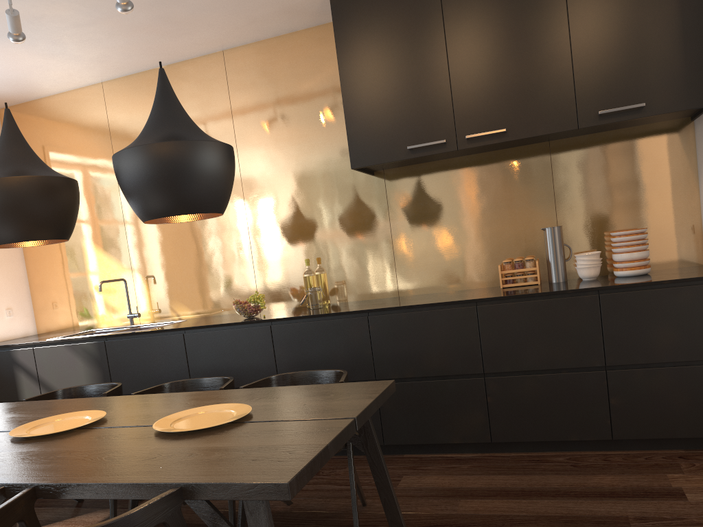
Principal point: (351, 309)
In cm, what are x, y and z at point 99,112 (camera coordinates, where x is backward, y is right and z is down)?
(-475, -197, -154)

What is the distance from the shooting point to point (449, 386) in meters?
3.44

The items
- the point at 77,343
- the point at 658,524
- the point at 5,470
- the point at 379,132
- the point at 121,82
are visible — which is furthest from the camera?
the point at 121,82

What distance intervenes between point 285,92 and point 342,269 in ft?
4.28

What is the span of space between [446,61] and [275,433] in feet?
8.14

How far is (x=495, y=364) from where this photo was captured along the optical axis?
11.0ft

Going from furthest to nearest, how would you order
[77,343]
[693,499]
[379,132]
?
[77,343] → [379,132] → [693,499]

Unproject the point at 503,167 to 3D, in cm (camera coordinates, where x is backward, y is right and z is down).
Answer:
(-388, 97, -90)

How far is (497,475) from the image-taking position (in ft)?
10.2

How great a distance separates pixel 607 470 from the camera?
9.84ft

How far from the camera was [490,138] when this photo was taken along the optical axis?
135 inches

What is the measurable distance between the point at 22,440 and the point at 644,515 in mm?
2477

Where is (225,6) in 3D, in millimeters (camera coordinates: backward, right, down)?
(-3653, -758, -1822)

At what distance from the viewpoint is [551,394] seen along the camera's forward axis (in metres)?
3.27

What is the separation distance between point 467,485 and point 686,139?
7.80ft

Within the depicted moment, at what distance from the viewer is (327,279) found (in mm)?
4339

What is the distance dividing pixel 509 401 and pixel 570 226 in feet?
4.02

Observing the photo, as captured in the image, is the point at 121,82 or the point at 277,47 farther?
the point at 121,82

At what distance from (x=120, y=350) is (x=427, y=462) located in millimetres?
2183

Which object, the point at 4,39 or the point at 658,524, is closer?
the point at 658,524

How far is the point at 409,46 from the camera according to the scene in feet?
11.5

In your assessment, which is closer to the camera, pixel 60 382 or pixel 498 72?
pixel 498 72

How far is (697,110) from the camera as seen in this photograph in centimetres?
335
